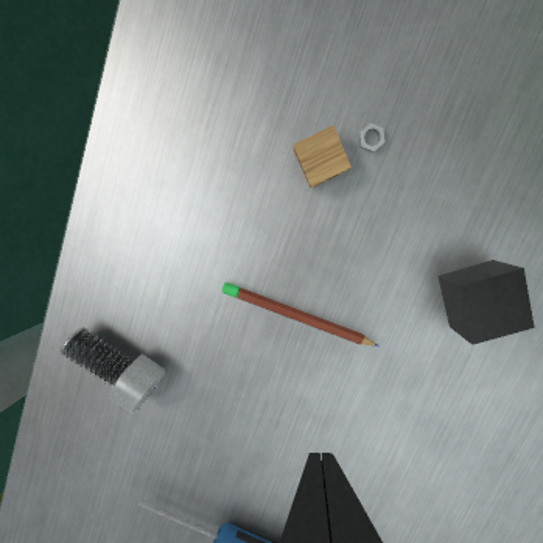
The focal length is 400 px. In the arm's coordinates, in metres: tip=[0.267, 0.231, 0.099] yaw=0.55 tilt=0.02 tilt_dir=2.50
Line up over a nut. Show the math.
Nut: pixel (378, 133)
Spot straight below the gripper: (312, 367)
Error right in the image ≈ 0.034 m
Error up in the image ≈ 0.139 m
Image right, in the arm's axes = (cos(yaw), sin(yaw)) = (cos(0.55), sin(0.55)) = (0.853, 0.523)
Image up, in the arm's axes = (-sin(yaw), cos(yaw)) = (-0.523, 0.853)
Move = error right × image right + error up × image up = 0.034 × (0.853, 0.523) + 0.139 × (-0.523, 0.853) = (-0.044, 0.136) m
Goal = tip + move = (0.267, 0.231) + (-0.044, 0.136) = (0.223, 0.367) m
Length of the move = √((-0.044)² + 0.136²) = 0.143 m
Lined up to begin with (within 0.02 m)? 0.143 ≥ 0.02, so no
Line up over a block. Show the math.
Block: pixel (487, 301)
Spot straight below the gripper: (312, 367)
Error right in the image ≈ 0.089 m
Error up in the image ≈ 0.052 m
Image right, in the arm's axes = (cos(yaw), sin(yaw)) = (cos(0.55), sin(0.55)) = (0.853, 0.523)
Image up, in the arm's axes = (-sin(yaw), cos(yaw)) = (-0.523, 0.853)
Move = error right × image right + error up × image up = 0.089 × (0.853, 0.523) + 0.052 × (-0.523, 0.853) = (0.049, 0.091) m
Goal = tip + move = (0.267, 0.231) + (0.049, 0.091) = (0.316, 0.322) m
Length of the move = √(0.049² + 0.091²) = 0.103 m
Lined up to begin with (within 0.02 m)? 0.103 ≥ 0.02, so no
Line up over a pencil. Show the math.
Pencil: pixel (296, 315)
Spot straight below the gripper: (312, 367)
Error right in the image ≈ -0.011 m
Error up in the image ≈ 0.036 m
Image right, in the arm's axes = (cos(yaw), sin(yaw)) = (cos(0.55), sin(0.55)) = (0.853, 0.523)
Image up, in the arm's axes = (-sin(yaw), cos(yaw)) = (-0.523, 0.853)
Move = error right × image right + error up × image up = -0.011 × (0.853, 0.523) + 0.036 × (-0.523, 0.853) = (-0.028, 0.025) m
Goal = tip + move = (0.267, 0.231) + (-0.028, 0.025) = (0.239, 0.256) m
Length of the move = √((-0.028)² + 0.025²) = 0.038 m
Lined up to begin with (within 0.02 m)? 0.038 ≥ 0.02, so no
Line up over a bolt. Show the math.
Bolt: pixel (114, 369)
Spot straight below the gripper: (312, 367)
Error right in the image ≈ -0.116 m
Error up in the image ≈ 0.008 m
Image right, in the arm's axes = (cos(yaw), sin(yaw)) = (cos(0.55), sin(0.55)) = (0.853, 0.523)
Image up, in the arm's axes = (-sin(yaw), cos(yaw)) = (-0.523, 0.853)
Move = error right × image right + error up × image up = -0.116 × (0.853, 0.523) + 0.008 × (-0.523, 0.853) = (-0.103, -0.054) m
Goal = tip + move = (0.267, 0.231) + (-0.103, -0.054) = (0.164, 0.177) m
Length of the move = √((-0.103)² + (-0.054)²) = 0.116 m
Lined up to begin with (within 0.02 m)? 0.116 ≥ 0.02, so no
